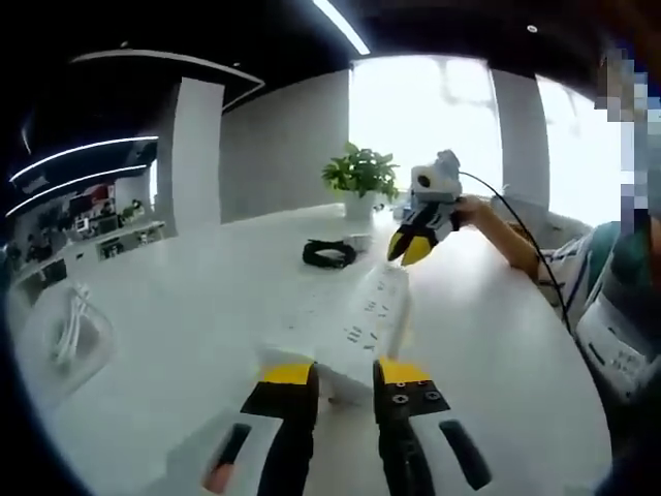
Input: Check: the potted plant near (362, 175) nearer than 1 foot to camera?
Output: no
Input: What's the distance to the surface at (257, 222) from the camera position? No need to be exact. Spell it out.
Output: three feet
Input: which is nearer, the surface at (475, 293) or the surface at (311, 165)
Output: the surface at (475, 293)
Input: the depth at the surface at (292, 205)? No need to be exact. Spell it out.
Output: nine feet
